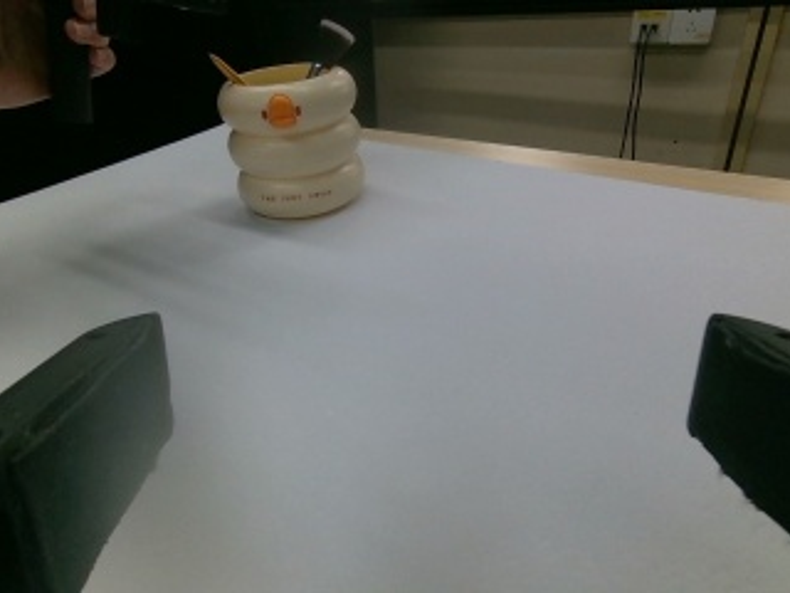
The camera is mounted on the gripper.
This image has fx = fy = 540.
To fit around the cup seen at (290,142), the fingers should spread 10 cm.
The camera sees the cup seen at (290,142) at a depth of 37 cm.
